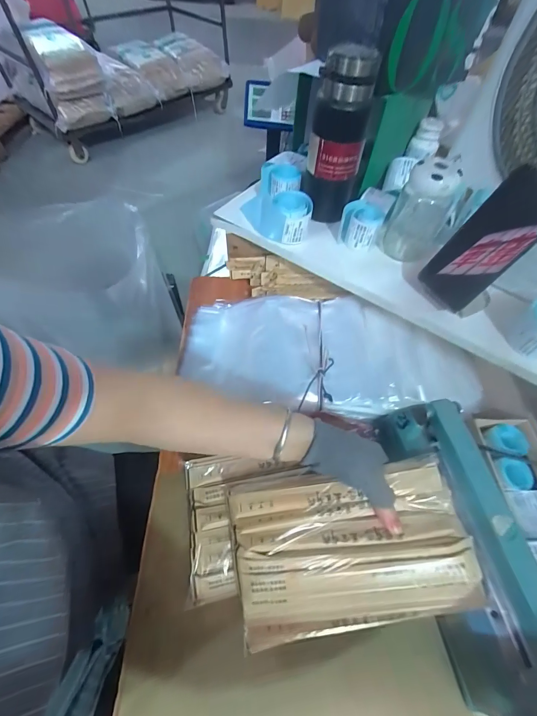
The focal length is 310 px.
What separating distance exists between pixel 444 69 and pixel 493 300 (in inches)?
13.17

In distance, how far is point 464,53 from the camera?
0.436m

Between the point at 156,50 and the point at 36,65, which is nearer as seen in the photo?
the point at 36,65

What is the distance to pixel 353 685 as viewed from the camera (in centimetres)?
38.3

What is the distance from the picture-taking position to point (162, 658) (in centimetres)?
32.9

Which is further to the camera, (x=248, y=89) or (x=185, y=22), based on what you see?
(x=185, y=22)

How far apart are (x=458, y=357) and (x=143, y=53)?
2413 mm

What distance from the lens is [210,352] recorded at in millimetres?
528

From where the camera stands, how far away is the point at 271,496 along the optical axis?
34.3 centimetres

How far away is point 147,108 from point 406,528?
2.395 metres

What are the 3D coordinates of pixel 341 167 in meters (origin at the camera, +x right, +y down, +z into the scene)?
(0.109, -0.282, 0.462)

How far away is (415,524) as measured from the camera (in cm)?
32.3

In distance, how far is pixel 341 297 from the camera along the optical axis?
529 mm

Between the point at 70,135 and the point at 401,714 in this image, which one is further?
the point at 70,135

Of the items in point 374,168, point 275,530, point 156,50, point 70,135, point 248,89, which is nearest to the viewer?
point 275,530

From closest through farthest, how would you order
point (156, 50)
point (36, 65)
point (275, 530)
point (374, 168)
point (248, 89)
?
point (275, 530), point (374, 168), point (248, 89), point (36, 65), point (156, 50)

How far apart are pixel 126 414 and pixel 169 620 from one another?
244 mm

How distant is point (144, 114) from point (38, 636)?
2.381 m

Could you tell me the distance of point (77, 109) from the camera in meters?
1.554

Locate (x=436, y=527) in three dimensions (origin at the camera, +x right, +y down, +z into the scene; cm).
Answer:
(17.3, 17.4, 31.9)

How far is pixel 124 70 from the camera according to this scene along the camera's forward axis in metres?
1.787

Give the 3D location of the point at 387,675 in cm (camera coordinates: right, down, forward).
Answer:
(14.5, 38.4, 37.7)

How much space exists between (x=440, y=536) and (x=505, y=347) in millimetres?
259
